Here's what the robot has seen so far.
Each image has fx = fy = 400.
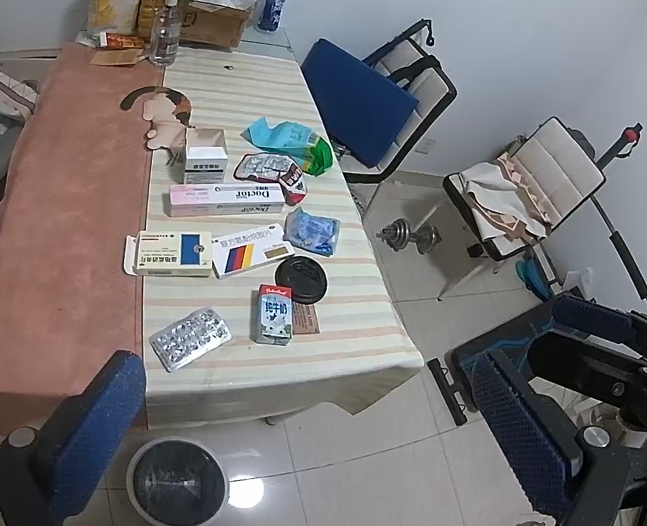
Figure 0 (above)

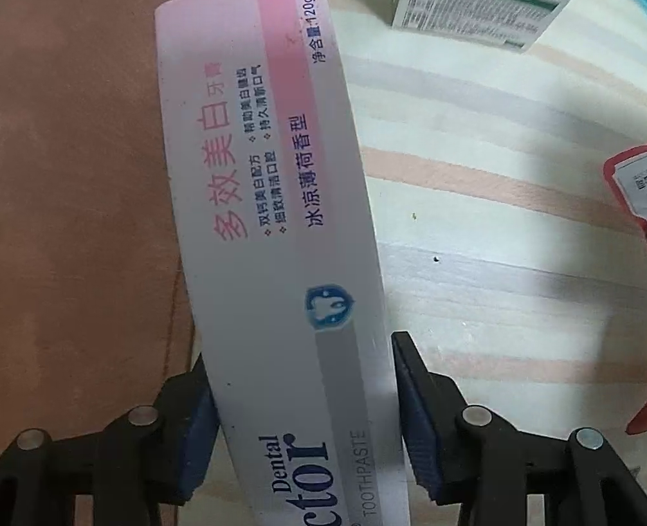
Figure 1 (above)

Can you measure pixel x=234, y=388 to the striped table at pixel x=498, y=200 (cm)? ~18cm.
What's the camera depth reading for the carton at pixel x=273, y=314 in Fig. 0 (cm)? ~58cm.
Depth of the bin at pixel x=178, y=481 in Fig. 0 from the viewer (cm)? ~92cm.
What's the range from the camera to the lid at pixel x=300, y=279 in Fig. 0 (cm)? ~65cm.
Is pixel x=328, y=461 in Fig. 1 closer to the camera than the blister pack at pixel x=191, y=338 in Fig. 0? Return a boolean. True
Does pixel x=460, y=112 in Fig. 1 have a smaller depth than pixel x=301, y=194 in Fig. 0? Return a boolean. True
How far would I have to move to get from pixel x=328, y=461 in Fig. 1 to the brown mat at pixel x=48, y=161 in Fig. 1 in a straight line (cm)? ~25cm.
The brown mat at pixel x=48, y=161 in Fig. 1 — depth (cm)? ~21cm.
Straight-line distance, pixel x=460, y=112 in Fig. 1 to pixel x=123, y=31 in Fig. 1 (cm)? ~23cm.
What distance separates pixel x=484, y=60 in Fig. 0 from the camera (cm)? ~145cm.
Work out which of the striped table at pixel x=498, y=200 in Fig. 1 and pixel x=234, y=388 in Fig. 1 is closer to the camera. Pixel x=234, y=388 in Fig. 1.
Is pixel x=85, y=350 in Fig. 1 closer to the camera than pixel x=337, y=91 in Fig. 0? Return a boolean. True
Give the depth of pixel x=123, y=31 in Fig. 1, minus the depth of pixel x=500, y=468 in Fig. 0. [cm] -116cm.
